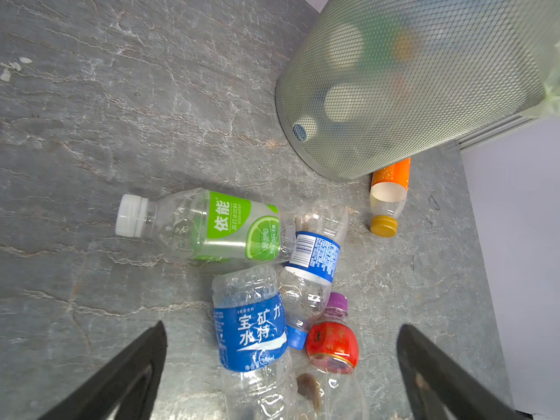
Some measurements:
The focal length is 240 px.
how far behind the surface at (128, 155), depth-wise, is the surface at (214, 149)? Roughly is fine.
Around 5cm.
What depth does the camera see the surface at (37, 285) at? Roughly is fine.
Around 18cm.
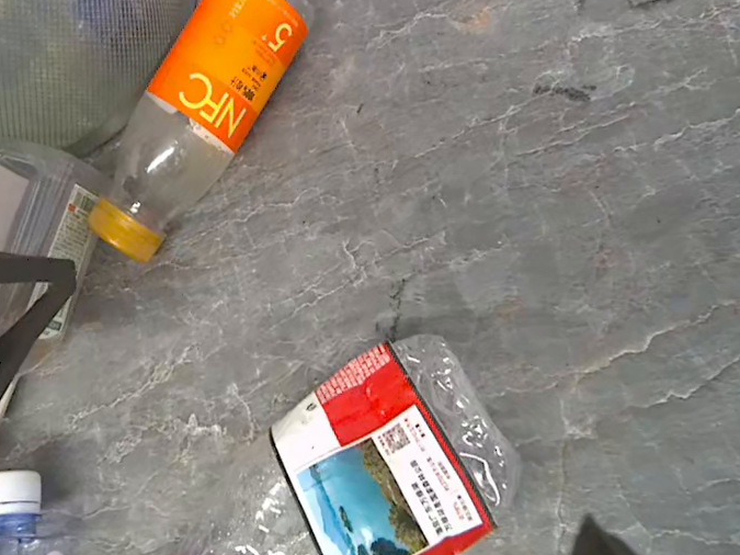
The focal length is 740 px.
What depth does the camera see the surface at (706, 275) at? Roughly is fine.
Around 35cm.
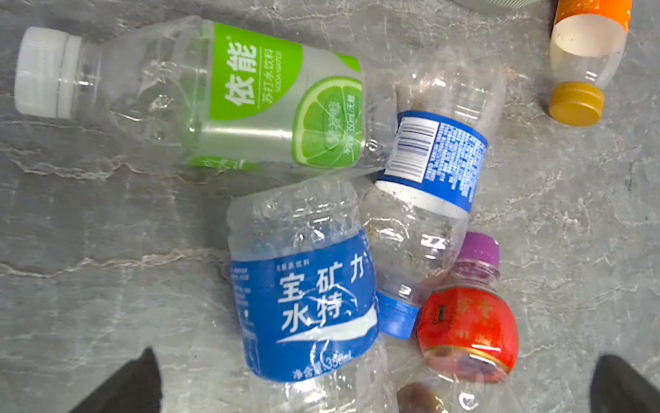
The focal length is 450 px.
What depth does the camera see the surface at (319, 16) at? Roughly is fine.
Around 27cm.
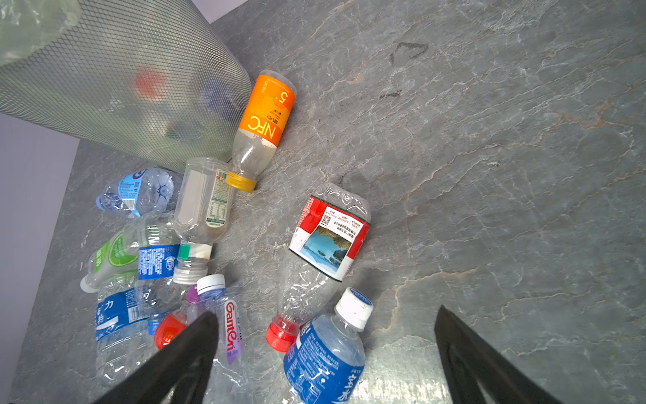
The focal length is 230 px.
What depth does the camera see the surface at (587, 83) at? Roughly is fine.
Around 22cm.
